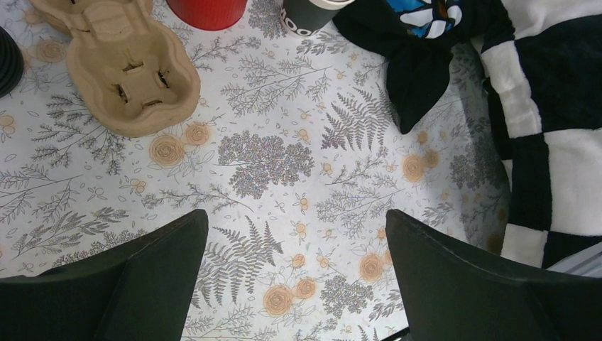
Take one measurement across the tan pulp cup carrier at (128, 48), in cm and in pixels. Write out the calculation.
Real span ≈ 10.0 cm
Edges: (72, 79), (167, 27)
Apparent span = √((167 − 72)² + (79 − 27)²) = 108 px
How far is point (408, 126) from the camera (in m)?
0.483
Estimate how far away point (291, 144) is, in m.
0.425
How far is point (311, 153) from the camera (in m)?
0.434
